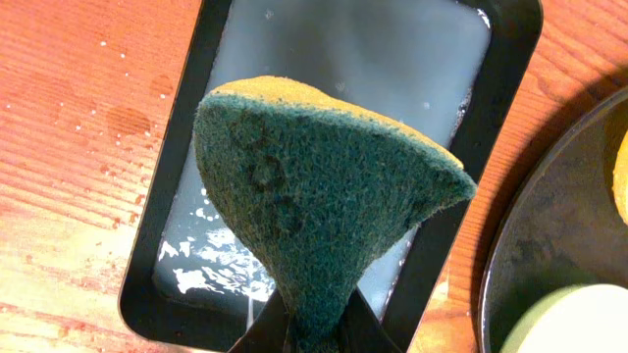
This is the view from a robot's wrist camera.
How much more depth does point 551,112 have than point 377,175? Point 551,112 is 18.3 cm farther back.
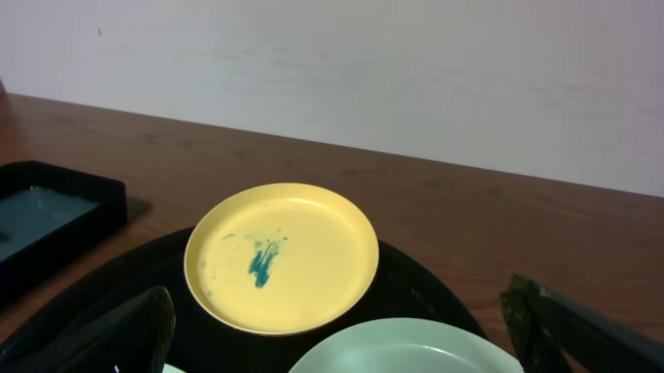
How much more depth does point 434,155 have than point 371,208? Point 434,155 is 14.2 cm farther back.
